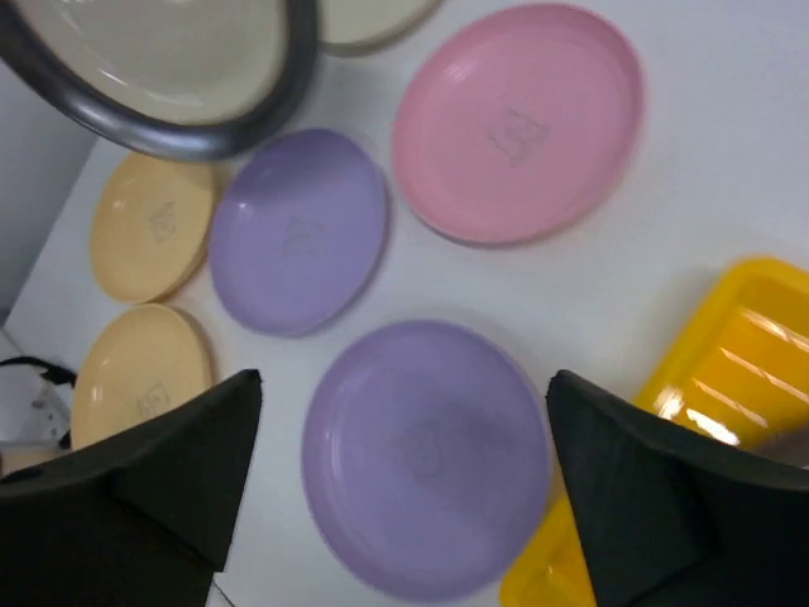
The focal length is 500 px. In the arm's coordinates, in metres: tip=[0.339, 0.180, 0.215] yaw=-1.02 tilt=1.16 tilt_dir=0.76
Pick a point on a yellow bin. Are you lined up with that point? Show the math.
Yellow bin: pixel (731, 380)
Where the gripper would land, going straight down: (550, 414)
Error right in the image ~ 0.111 m
Error up in the image ~ 0.017 m
Image right, in the arm's axes = (cos(yaw), sin(yaw)) = (cos(-1.02), sin(-1.02)) = (0.523, -0.852)
Image up, in the arm's axes = (-sin(yaw), cos(yaw)) = (0.852, 0.523)
Move = error right * image right + error up * image up = 0.111 * (0.523, -0.852) + 0.017 * (0.852, 0.523) = (0.073, -0.086) m
Goal = tip + move = (0.339, 0.180) + (0.073, -0.086) = (0.412, 0.094) m
Distance to move = sqrt(0.073**2 + (-0.086)**2) = 0.113 m
Lined up (within 0.02 m)? 0.113 >= 0.02, so no
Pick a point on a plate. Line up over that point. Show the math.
Plate: pixel (521, 116)
Where the gripper would land, going straight down: (550, 414)
Error right in the image ~ -0.003 m
Error up in the image ~ 0.234 m
Image right, in the arm's axes = (cos(yaw), sin(yaw)) = (cos(-1.02), sin(-1.02)) = (0.523, -0.852)
Image up, in the arm's axes = (-sin(yaw), cos(yaw)) = (0.852, 0.523)
Move = error right * image right + error up * image up = -0.003 * (0.523, -0.852) + 0.234 * (0.852, 0.523) = (0.198, 0.125) m
Goal = tip + move = (0.339, 0.180) + (0.198, 0.125) = (0.537, 0.305) m
Distance to move = sqrt(0.198**2 + 0.125**2) = 0.234 m
Lined up before the move (within 0.02 m)? 0.234 >= 0.02, so no
